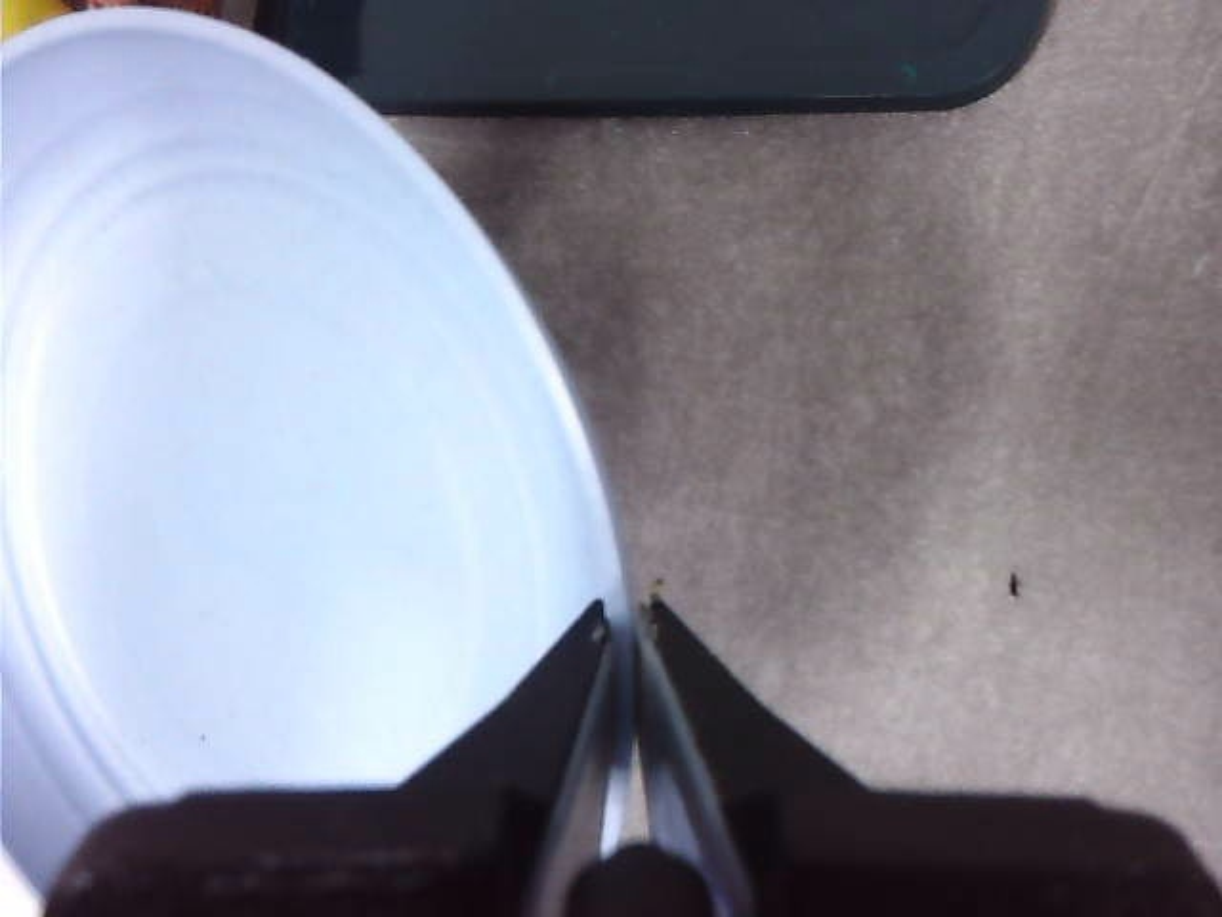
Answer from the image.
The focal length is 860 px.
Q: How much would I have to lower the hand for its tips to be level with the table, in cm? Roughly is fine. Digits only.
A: 13
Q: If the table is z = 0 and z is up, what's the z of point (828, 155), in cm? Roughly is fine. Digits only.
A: 0
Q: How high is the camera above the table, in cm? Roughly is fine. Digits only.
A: 24
